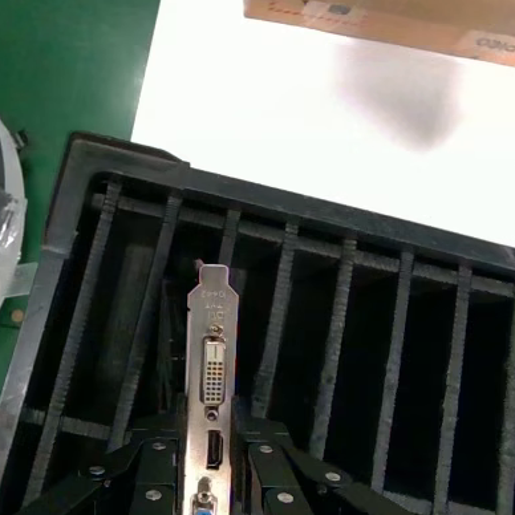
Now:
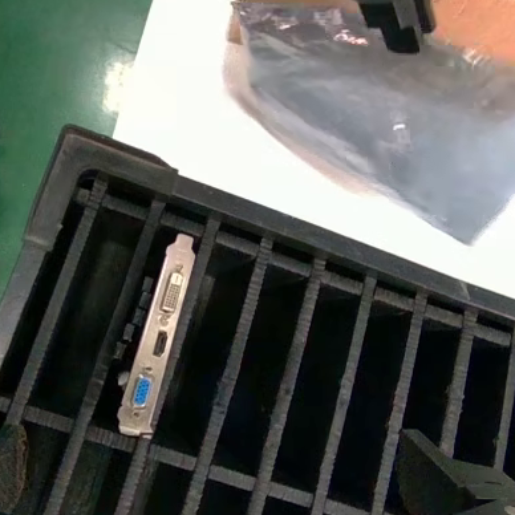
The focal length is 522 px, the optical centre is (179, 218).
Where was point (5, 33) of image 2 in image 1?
[34, 47]
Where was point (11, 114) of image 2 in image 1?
[45, 125]
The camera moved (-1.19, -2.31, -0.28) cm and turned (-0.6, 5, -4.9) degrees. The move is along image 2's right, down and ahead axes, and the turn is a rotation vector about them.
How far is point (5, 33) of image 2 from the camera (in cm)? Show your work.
Same point in image 1: (34, 47)
Lens distortion: small
Without the rotation = (34, 47) rotated by (0.6, -5, 4.9) degrees = (-1, 22)
Parallax in y = 22 - 33 = -11 px
Pixels from centre = 22 - 218 = -196 px
Depth = (focal length · move down - pixels from centre · move ahead) / parallax = (522 · (-2.31) - (-196) · (-0.28)) / (-11) = (-1205.82 - 54.88) / (-11) = -1260.7 / (-11) = 114.6 cm
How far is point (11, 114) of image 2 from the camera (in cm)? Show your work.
Same point in image 1: (45, 125)
Lens distortion: small
Without the rotation = (45, 125) rotated by (0.6, -5, 4.9) degrees = (4, 103)
Parallax in y = 103 - 114 = -11 px
Pixels from centre = 103 - 218 = -115 px
Depth = (focal length · move down - pixels from centre · move ahead) / parallax = (522 · (-2.31) - (-115) · (-0.28)) / (-11) = (-1205.82 - 32.2) / (-11) = -1238.02 / (-11) = 112.5 cm
